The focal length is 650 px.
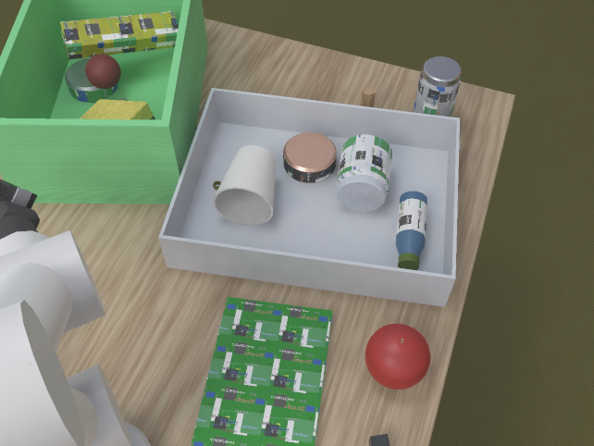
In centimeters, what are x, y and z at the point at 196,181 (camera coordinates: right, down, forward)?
(-15.7, -6.5, 102.6)

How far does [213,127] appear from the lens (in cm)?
108.5

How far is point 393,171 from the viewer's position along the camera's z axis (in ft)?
3.448

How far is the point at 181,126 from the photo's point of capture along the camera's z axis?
0.972 metres

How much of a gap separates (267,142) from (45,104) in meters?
0.376

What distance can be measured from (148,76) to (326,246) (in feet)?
1.584

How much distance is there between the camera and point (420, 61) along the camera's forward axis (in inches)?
94.68

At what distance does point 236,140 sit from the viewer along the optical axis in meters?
1.090

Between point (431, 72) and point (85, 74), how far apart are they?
23.07 inches

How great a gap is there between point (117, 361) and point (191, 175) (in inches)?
11.70

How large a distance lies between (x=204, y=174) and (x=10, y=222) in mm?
403

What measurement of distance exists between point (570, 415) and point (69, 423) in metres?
1.556

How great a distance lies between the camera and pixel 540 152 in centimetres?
214.0

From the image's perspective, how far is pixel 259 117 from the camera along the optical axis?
1088 mm

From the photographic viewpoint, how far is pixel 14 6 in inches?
101.61

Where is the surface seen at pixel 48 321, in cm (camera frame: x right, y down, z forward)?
(-16.9, 6.7, 44.8)

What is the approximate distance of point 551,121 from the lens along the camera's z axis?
222.4 cm

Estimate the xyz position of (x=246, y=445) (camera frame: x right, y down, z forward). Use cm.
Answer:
(-6.1, 26.8, 78.4)
